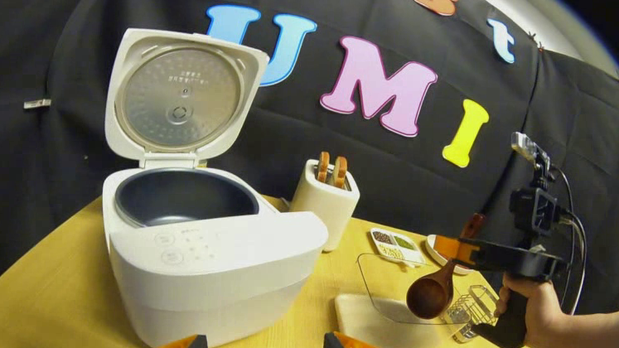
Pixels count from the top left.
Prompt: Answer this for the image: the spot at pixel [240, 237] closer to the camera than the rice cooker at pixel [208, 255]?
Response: No

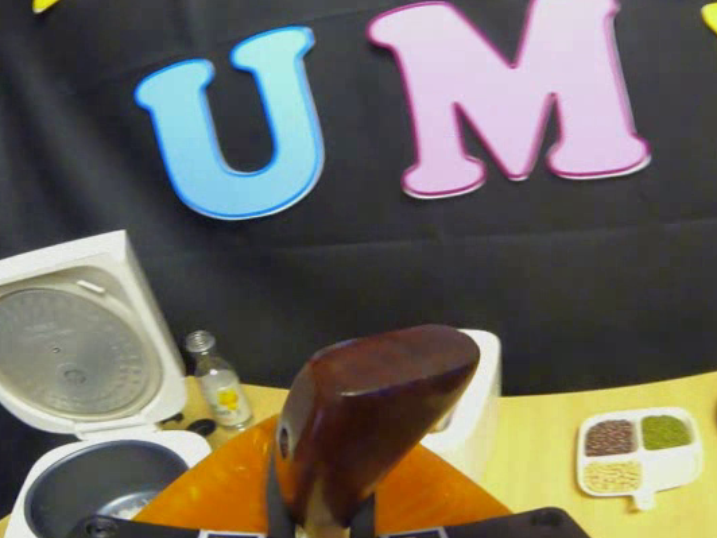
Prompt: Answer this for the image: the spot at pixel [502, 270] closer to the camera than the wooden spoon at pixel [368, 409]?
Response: No

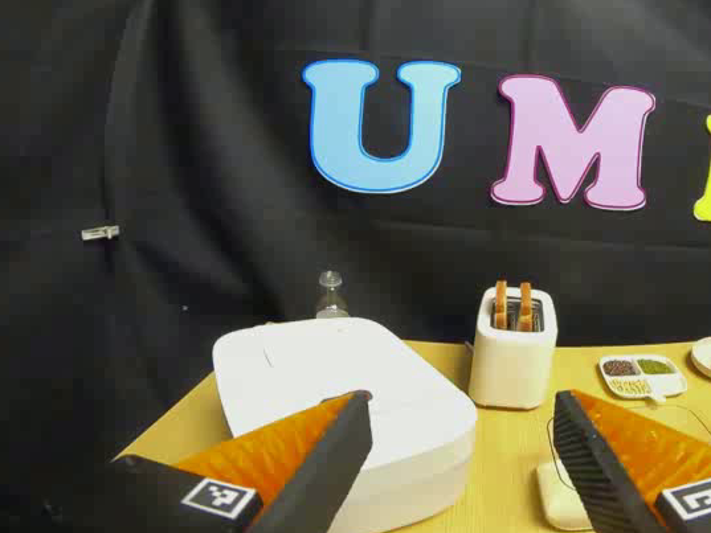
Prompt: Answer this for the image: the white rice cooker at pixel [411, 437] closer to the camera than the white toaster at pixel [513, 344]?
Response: Yes

